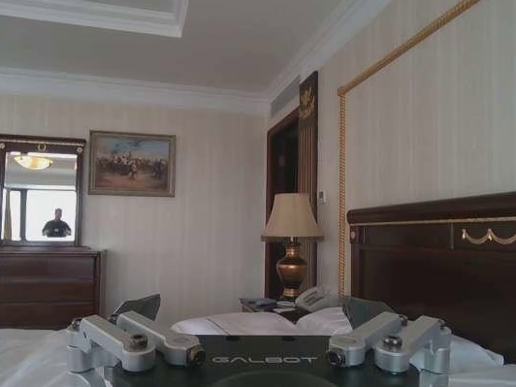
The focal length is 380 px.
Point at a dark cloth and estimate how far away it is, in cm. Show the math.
Location: (53, 229)
Opposite edges: (43, 228), (69, 228)
Size in pixels = 69 − 43 = 26 px
Real size ≈ 22.4 cm
Distance from the camera = focal length × real size ÷ size in pixels = 380 × 22.4 ÷ 26 = 327.4 cm
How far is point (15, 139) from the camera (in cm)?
328.9
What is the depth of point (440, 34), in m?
1.613
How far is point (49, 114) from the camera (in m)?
3.441
